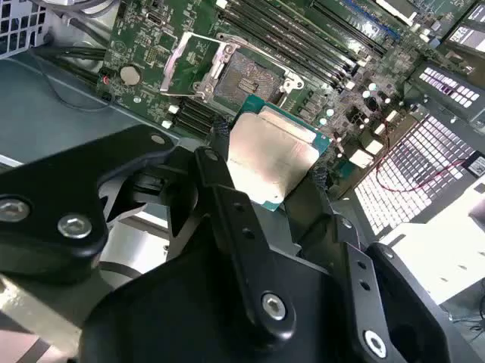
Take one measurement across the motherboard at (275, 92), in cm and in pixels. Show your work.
Actual span ≈ 32.8 cm
Opposite edges: (98, 92), (402, 92)
Apparent span = 402 - 98 = 304 px
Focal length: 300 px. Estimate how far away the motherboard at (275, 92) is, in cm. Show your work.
Distance = focal length × actual span / apparent span = 300 × 32.8 / 304 = 32.4 cm
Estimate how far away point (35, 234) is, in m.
0.06
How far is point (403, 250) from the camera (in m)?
0.27
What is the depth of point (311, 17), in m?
0.28
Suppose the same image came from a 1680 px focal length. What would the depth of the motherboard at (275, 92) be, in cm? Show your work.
Distance = focal length × actual span / apparent span = 1680 × 32.8 / 304 = 181.3 cm
